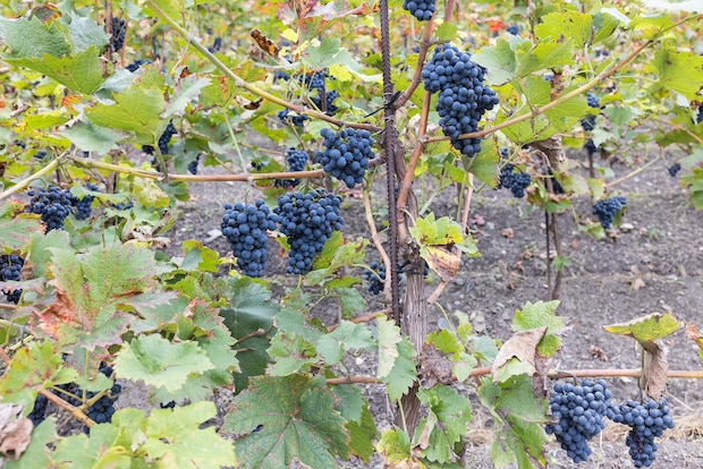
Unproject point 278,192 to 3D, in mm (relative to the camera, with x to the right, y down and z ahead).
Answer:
(-360, -209, 3002)

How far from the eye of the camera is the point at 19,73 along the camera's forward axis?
4.15 meters

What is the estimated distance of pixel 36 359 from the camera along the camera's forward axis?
1039 mm

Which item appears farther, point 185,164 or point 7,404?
point 185,164

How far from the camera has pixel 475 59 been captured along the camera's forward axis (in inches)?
57.9

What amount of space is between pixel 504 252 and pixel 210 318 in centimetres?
344

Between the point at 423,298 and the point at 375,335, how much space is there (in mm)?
248

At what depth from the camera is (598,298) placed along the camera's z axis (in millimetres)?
3932

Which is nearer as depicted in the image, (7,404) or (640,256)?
(7,404)

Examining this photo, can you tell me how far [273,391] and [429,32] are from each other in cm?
99

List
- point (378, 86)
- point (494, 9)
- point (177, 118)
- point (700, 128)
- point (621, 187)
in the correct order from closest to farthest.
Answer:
point (177, 118)
point (378, 86)
point (700, 128)
point (621, 187)
point (494, 9)

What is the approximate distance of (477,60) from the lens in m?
1.47

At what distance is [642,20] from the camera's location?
4.78 ft

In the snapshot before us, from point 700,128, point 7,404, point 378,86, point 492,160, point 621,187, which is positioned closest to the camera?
point 7,404

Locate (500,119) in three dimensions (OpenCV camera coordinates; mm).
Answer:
(447, -345, 1832)

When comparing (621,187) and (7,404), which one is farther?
(621,187)

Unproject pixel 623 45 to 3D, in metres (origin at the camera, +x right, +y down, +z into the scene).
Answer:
(2.15, -1.50, 4.84)

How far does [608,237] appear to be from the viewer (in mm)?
4652

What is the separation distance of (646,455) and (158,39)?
16.4 ft

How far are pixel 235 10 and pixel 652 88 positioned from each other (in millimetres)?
4326

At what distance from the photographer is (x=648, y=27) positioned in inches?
57.4

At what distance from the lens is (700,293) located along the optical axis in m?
3.94

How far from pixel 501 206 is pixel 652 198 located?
135 cm
